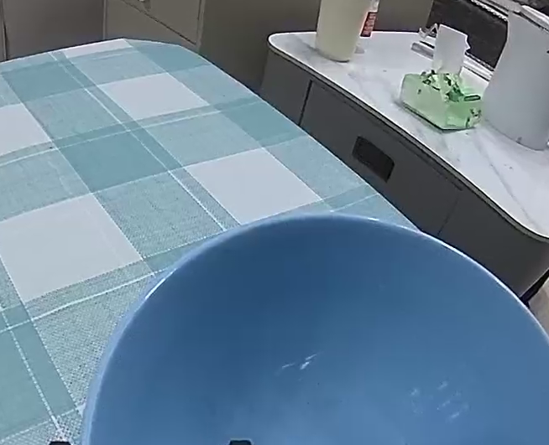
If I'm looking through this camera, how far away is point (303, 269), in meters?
It's about 0.183 meters away.
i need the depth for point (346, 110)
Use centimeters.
Looks like 80.5 centimeters.
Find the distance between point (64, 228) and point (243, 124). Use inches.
About 7.9 inches.
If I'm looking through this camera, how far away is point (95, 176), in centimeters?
Close to 35.3 centimeters.
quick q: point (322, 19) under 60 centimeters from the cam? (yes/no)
No.
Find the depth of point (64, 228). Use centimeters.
It's roughly 30.7 centimeters from the lens.
